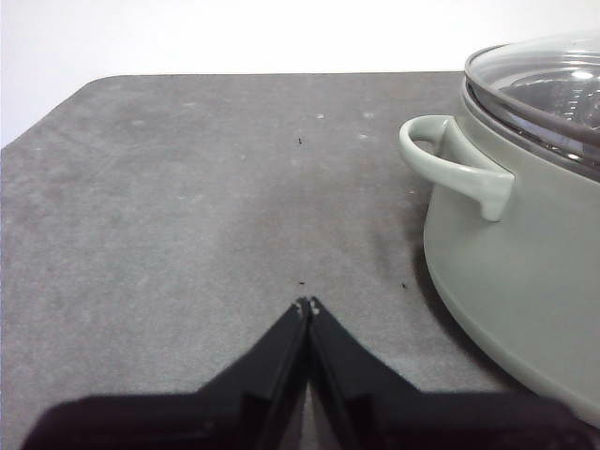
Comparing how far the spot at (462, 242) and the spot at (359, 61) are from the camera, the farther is the spot at (359, 61).
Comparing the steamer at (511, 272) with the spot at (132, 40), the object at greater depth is the spot at (132, 40).
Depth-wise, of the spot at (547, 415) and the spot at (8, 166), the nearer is the spot at (547, 415).
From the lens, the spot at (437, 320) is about 27.6 cm away.
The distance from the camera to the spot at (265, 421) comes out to 7.0 cm.
